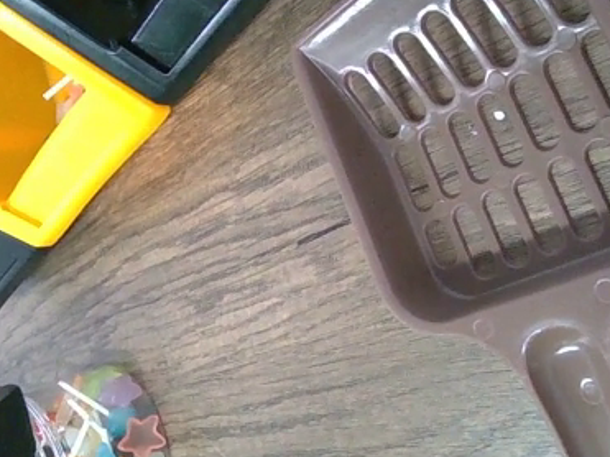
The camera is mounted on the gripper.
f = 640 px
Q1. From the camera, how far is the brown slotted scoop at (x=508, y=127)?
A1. Looking through the camera, the brown slotted scoop at (x=508, y=127) is about 176 mm away.

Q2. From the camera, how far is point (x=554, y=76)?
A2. Looking through the camera, point (x=554, y=76) is about 165 mm away.

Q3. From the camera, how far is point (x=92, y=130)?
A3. Looking through the camera, point (x=92, y=130) is about 248 mm away.

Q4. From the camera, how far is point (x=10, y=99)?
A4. Looking through the camera, point (x=10, y=99) is about 321 mm away.

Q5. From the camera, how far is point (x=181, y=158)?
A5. Looking through the camera, point (x=181, y=158) is about 279 mm away.

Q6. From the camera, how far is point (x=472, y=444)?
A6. Looking through the camera, point (x=472, y=444) is about 197 mm away.

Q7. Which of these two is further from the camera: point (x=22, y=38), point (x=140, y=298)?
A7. Of the pair point (x=22, y=38) and point (x=140, y=298), the one farther out is point (x=140, y=298).

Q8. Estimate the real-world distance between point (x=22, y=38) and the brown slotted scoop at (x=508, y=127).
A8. Taking depth into account, point (x=22, y=38) and the brown slotted scoop at (x=508, y=127) are 161 mm apart.

